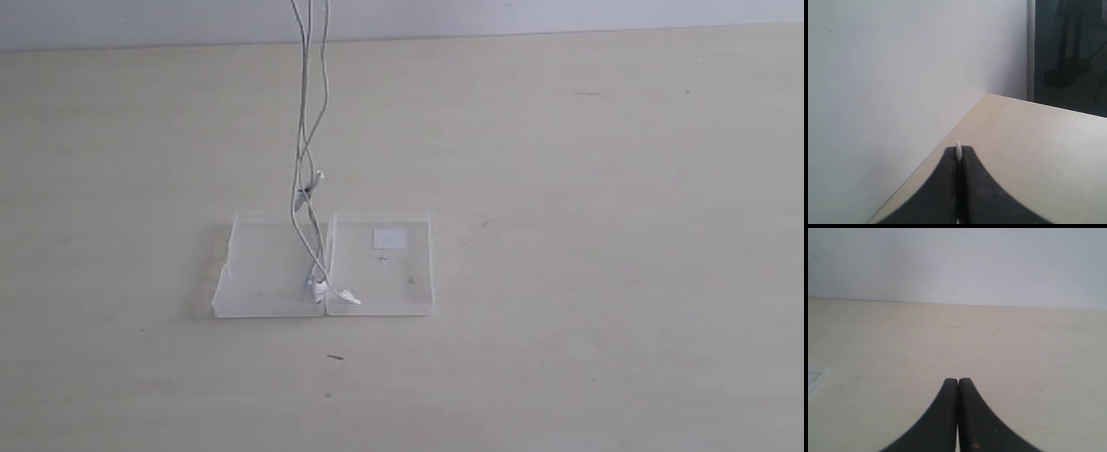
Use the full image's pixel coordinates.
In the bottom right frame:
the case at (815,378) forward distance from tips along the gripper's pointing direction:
26 cm.
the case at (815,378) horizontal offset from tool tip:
25 cm left.
